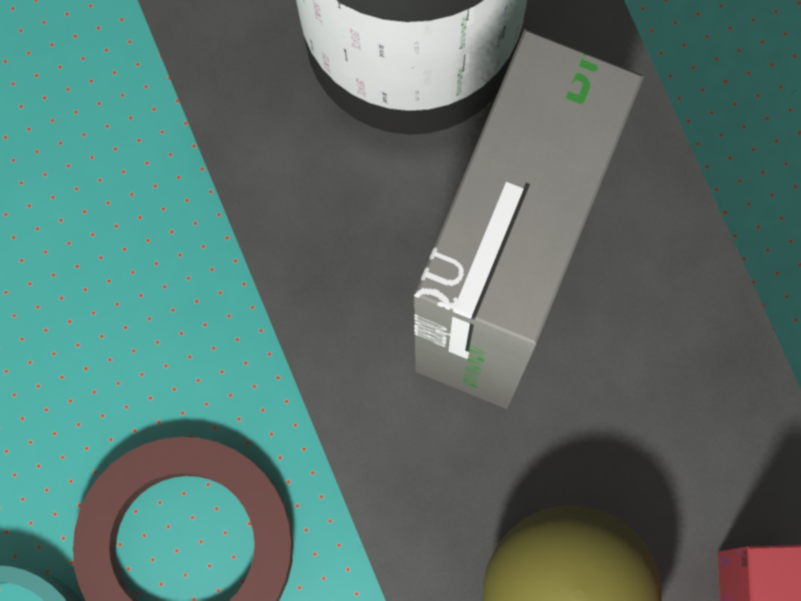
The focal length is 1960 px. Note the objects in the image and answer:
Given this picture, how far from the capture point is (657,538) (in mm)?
769

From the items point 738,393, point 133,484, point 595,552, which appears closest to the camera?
point 595,552

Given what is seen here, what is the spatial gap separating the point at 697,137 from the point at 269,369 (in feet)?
0.879

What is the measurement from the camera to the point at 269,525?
1.028m

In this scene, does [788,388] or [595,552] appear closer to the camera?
[595,552]

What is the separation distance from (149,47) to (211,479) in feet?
0.809

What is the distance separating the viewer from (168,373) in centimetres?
106.5

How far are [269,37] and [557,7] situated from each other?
0.118 meters

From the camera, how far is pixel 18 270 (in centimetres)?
107.5

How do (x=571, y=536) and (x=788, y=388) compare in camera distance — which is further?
(x=788, y=388)

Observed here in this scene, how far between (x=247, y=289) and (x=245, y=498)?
11.8 centimetres

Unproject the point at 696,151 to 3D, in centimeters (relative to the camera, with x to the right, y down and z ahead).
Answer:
(16.3, -8.2, 108.2)

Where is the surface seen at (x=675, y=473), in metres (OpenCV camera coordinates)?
(0.108, 0.068, 0.773)

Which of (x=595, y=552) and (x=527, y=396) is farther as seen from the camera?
(x=527, y=396)

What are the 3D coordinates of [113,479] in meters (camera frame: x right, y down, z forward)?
(-0.151, 0.094, 1.033)

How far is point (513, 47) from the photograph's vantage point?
75.6 cm

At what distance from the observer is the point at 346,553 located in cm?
105.0

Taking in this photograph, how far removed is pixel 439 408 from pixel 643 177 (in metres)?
0.125

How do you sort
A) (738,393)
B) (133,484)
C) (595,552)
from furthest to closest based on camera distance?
(133,484) > (738,393) > (595,552)

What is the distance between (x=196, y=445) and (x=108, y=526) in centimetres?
6.2

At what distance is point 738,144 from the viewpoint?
42.59 inches

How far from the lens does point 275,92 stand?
2.619ft

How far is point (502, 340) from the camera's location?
0.604 meters
